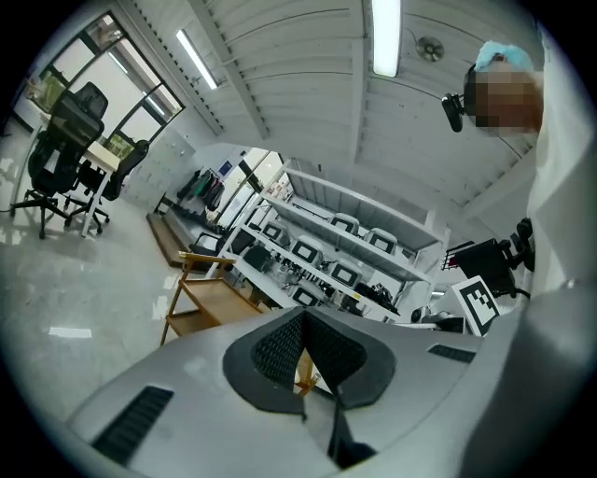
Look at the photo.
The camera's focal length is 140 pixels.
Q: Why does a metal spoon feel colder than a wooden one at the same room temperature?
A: Metal conducts heat away from your hand faster than wood does.
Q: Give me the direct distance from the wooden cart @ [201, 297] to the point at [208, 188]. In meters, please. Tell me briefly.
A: Straight line: 3.96 m.
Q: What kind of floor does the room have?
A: A shiny, pale floor
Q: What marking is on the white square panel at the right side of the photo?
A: It has a blocky black-and-white pattern, like a fiducial marker.
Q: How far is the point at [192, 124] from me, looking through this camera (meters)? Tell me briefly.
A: 2.36 m, roughly.
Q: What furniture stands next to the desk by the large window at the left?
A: Black office chairs
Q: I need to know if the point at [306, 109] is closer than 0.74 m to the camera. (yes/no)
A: No
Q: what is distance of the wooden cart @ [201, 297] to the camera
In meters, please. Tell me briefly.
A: Roughly 0.49 m from the viewpoint.
